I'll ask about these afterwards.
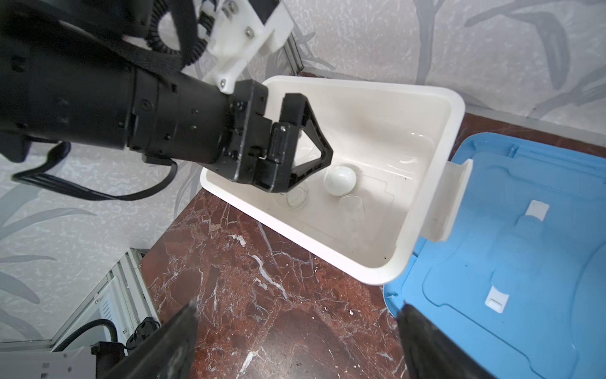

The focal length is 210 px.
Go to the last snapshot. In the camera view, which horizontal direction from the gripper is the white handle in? right
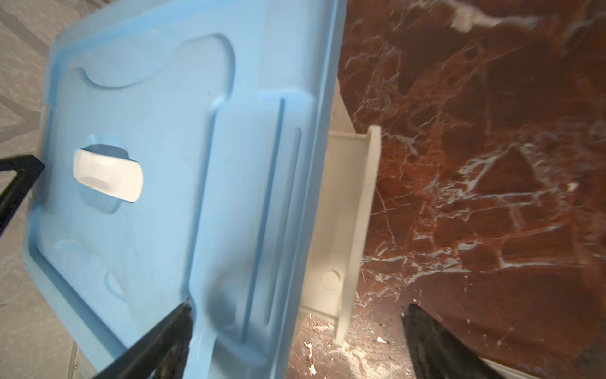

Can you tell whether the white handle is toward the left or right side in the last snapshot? left
